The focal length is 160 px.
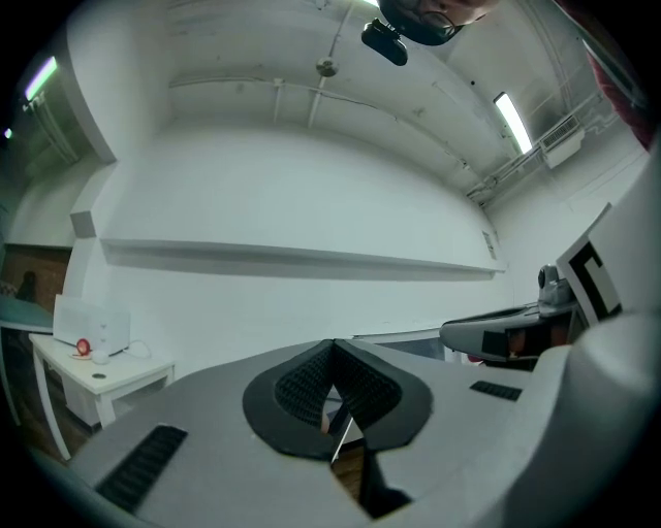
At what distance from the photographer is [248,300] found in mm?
890

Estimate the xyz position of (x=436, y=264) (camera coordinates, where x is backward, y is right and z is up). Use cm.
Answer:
(-143.5, 107.3, -1.3)

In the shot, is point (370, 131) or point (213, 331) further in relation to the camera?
point (370, 131)

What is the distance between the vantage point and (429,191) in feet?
5.932

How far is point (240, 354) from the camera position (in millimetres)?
770

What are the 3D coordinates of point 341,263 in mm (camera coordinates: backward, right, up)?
(-1177, 69, -1)

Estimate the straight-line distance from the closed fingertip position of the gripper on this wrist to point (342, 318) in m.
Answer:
0.992

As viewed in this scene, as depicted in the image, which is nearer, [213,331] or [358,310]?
[213,331]

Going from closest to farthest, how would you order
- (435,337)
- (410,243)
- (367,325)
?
1. (435,337)
2. (367,325)
3. (410,243)

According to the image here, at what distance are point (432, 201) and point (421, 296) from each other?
126.4cm

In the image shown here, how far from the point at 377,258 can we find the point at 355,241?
0.748 ft

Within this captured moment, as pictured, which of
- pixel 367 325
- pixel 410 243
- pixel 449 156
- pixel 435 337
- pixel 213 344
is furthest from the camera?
pixel 449 156

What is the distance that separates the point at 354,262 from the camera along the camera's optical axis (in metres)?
1.214

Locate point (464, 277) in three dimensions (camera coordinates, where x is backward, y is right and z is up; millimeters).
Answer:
(-1701, 1748, -194)

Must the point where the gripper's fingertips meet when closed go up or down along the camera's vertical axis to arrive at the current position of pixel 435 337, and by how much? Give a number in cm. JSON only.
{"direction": "down", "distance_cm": 18.8}

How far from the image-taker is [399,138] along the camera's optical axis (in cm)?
164.0

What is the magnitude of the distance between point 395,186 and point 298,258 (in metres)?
1.311

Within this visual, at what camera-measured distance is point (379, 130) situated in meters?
1.557

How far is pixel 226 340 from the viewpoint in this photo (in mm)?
771

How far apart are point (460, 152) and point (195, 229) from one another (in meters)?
3.520

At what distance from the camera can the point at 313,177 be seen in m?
1.190

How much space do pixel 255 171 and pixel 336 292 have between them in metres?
1.110

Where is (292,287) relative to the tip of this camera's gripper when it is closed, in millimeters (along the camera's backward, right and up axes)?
(-897, -269, -105)

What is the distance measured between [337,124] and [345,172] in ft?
2.715

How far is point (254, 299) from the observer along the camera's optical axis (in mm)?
904

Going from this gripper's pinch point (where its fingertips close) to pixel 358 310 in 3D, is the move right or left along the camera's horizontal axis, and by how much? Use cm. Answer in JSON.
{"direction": "right", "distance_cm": 18.6}

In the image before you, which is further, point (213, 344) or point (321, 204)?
point (321, 204)
